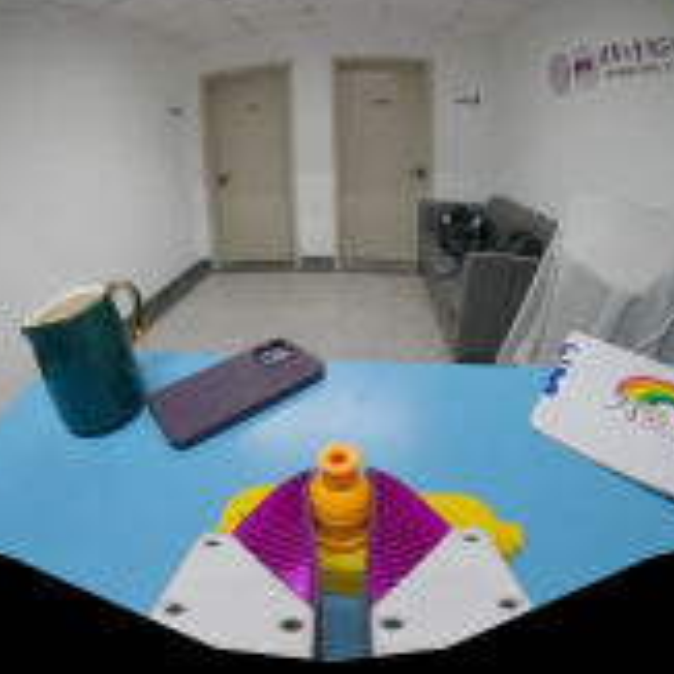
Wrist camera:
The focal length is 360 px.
- the spot at pixel column 241, row 295 depth: 9.9 ft
- pixel of the phone: column 233, row 386
- pixel of the table: column 76, row 494
- the spot at pixel column 287, row 138 distance from the spot at pixel column 105, row 109: 6.0 ft
- pixel of the mug: column 80, row 357
